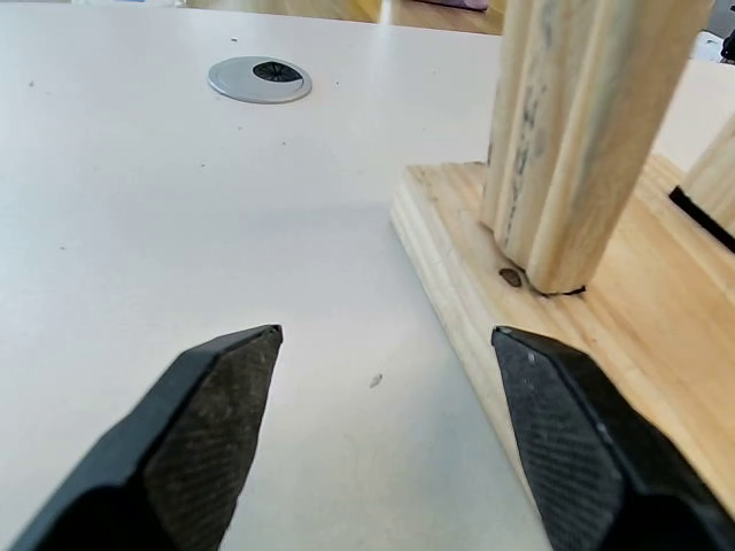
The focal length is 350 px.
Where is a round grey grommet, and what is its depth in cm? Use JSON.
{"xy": [244, 79], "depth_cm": 20.9}
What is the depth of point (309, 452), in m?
0.095
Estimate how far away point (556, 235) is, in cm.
10.2
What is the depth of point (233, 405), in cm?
7.0
